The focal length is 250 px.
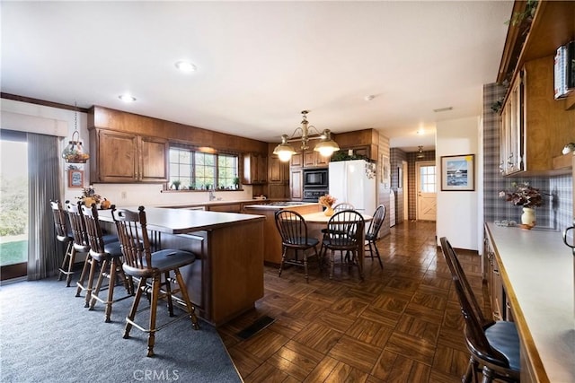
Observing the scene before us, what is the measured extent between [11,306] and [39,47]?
2511 millimetres

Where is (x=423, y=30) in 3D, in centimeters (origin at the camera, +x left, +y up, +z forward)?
(-107, 126, 200)

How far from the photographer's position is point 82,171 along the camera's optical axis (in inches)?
150

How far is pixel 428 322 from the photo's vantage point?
216 cm

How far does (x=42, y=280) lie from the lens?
10.9 ft

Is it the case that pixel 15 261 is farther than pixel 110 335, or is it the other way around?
pixel 15 261

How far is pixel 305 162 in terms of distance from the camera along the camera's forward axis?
604 cm

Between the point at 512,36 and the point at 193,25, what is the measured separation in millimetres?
2451

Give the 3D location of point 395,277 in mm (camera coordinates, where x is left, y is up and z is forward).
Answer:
(-1371, -1092, 3227)

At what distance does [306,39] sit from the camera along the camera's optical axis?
2.12 m

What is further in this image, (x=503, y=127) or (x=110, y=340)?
(x=503, y=127)

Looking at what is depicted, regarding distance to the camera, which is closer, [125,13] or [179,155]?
[125,13]

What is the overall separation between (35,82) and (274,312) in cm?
373

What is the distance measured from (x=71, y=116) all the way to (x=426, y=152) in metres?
9.10

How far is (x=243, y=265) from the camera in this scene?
232cm

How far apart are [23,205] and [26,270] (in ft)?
2.86

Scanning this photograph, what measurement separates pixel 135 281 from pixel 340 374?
2.58m

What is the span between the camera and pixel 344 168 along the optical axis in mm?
5086

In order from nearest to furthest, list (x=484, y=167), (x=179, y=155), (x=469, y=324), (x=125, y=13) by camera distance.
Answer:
(x=469, y=324) < (x=125, y=13) < (x=484, y=167) < (x=179, y=155)

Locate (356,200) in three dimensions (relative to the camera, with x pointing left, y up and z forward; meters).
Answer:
(-1.35, -0.18, 4.99)

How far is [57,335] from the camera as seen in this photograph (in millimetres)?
2023

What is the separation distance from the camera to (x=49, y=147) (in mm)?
3533

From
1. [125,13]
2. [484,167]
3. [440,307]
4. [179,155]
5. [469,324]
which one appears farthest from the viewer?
[179,155]
